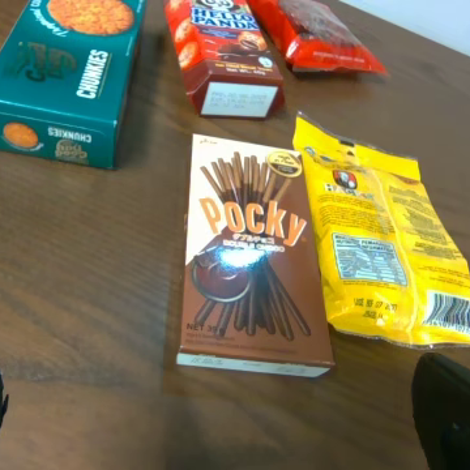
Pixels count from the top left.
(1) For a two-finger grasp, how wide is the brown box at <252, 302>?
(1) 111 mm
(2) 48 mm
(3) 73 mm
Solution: 3
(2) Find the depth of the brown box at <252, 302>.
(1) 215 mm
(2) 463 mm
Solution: 1
